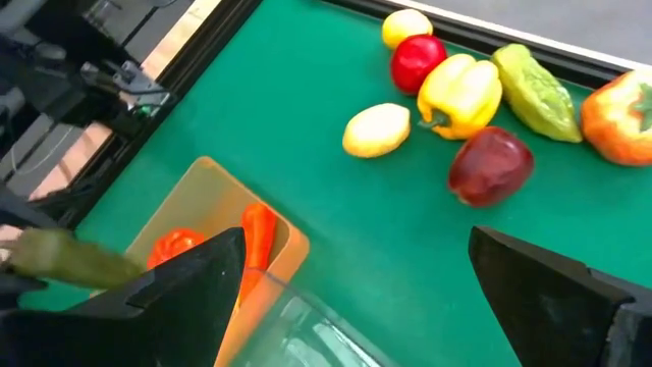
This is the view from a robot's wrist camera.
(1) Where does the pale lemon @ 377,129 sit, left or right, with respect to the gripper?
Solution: Right
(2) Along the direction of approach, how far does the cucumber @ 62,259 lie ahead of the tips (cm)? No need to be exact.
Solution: 10 cm
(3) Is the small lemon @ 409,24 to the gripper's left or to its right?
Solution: Right
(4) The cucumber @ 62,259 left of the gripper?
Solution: Yes
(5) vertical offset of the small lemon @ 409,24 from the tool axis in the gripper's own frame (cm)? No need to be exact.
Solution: Up: 10 cm
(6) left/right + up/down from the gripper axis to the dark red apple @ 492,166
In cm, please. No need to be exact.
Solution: Right: 13 cm, then down: 3 cm
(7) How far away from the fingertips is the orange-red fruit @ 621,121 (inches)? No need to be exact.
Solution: 12 in
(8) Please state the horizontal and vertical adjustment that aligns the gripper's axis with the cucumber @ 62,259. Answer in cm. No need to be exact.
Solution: Left: 20 cm, then down: 7 cm
